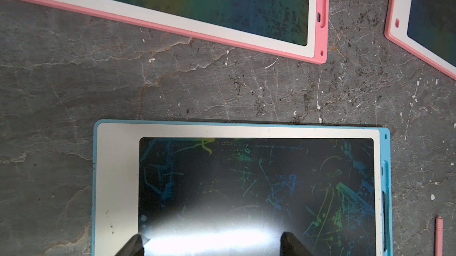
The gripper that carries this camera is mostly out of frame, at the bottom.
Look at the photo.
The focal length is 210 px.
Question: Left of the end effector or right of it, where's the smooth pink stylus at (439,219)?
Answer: right

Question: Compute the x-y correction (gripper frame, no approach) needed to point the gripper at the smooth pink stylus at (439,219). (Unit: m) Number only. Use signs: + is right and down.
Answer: (0.269, 0.105)

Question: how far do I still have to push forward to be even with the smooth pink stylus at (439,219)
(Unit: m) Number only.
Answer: 0.110

